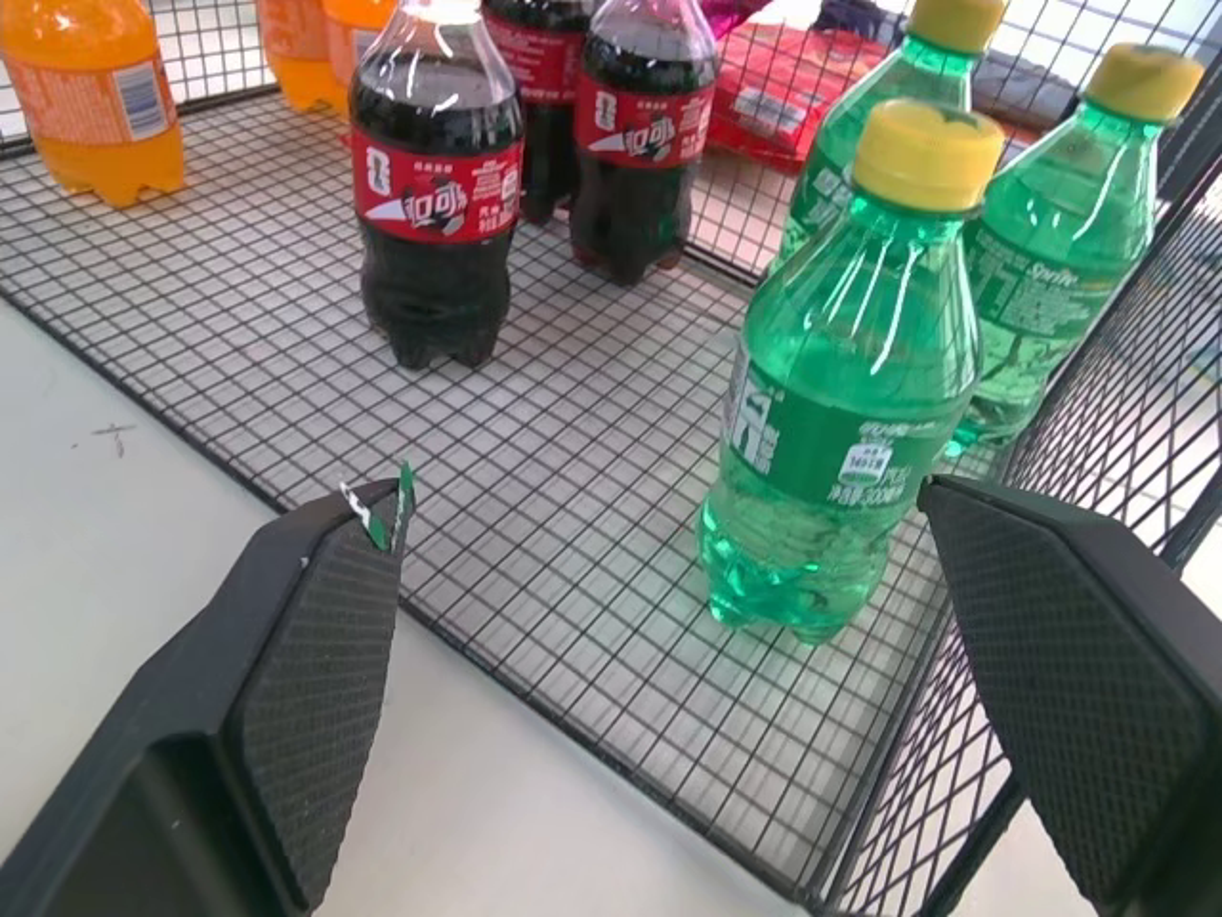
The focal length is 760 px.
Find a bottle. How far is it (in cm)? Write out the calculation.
Position in the image: (860, 344)
Opposite edges: (739, 343), (968, 395)
Span in the image = sqrt((968 - 739)^2 + (395 - 343)^2) = 235 px
Real span: about 5.8 cm
Distance from the camera = focal length * real span / span in the image = 760 * 5.8 / 235 = 18.8 cm
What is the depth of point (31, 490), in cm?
25.3
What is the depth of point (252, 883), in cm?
6.4
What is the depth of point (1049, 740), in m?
0.075
